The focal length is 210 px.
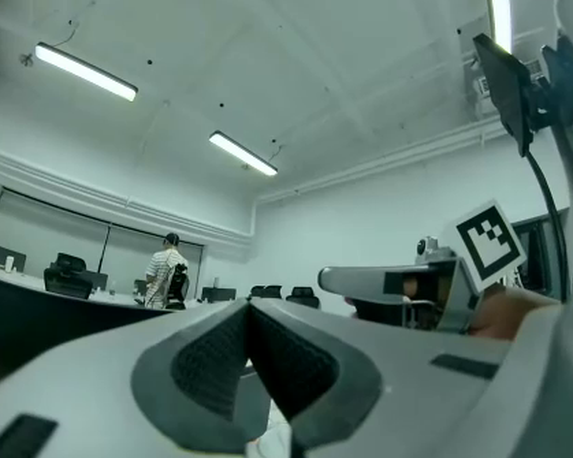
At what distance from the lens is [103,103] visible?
6.424ft

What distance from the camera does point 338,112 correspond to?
263.2cm

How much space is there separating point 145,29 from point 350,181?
372.4 centimetres

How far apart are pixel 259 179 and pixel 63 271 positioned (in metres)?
3.909

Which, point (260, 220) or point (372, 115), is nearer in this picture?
point (372, 115)

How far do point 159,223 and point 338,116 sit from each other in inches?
133.09

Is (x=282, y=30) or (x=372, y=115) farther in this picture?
(x=372, y=115)

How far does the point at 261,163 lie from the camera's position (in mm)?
2939

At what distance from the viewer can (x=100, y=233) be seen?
2511 mm

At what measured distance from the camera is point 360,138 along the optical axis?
3.352 metres

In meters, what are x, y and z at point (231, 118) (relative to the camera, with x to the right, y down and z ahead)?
(-0.791, -1.685, 2.753)

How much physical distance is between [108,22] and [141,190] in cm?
256.0

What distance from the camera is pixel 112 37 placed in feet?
3.816

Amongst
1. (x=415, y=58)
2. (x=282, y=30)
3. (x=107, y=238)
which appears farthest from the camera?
(x=107, y=238)

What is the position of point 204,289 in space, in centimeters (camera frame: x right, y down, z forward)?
(-149.4, 117.3, 364.5)

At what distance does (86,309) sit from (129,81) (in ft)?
10.313

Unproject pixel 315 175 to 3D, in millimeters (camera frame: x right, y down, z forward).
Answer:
(574, -1017, 3929)

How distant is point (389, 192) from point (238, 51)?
2.938m

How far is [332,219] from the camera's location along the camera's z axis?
364.4 cm

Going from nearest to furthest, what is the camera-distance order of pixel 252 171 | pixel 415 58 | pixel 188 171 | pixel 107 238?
pixel 415 58 < pixel 107 238 < pixel 188 171 < pixel 252 171

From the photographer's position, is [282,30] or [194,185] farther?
[194,185]

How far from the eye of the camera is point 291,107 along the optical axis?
8.698 feet

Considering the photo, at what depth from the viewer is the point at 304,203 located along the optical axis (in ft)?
13.221
